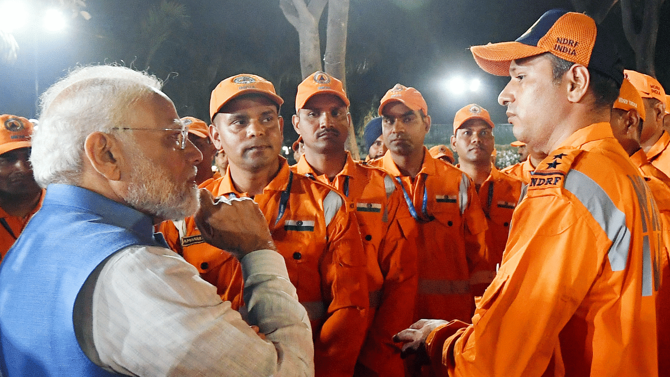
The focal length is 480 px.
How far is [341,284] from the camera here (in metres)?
2.84

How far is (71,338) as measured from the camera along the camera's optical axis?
1.31 metres

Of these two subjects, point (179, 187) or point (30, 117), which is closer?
point (179, 187)

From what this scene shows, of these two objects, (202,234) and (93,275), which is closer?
(93,275)

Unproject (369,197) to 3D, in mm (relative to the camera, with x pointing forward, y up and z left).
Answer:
(3443, -62, -244)

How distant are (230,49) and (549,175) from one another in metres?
21.4

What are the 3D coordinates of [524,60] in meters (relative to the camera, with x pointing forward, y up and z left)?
(2.11, 0.56, -0.83)

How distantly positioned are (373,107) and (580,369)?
19.8 m

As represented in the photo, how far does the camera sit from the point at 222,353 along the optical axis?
1.35 m

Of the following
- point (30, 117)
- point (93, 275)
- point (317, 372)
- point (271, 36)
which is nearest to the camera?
point (93, 275)

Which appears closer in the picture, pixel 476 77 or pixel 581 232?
pixel 581 232

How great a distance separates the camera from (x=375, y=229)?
337cm

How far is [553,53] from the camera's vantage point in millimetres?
1982

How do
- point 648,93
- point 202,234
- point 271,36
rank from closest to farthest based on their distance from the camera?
point 202,234 < point 648,93 < point 271,36

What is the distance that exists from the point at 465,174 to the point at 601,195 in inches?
114

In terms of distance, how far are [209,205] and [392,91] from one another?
3.06 meters

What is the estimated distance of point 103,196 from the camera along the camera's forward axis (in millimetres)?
1571

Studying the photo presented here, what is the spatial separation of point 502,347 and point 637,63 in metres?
14.7

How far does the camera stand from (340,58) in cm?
895

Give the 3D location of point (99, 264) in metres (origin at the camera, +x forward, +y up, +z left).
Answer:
(1.33, -0.21, 0.65)

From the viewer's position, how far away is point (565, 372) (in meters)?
1.75

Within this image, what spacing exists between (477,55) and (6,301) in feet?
7.06

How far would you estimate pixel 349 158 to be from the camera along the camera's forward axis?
3.63 metres
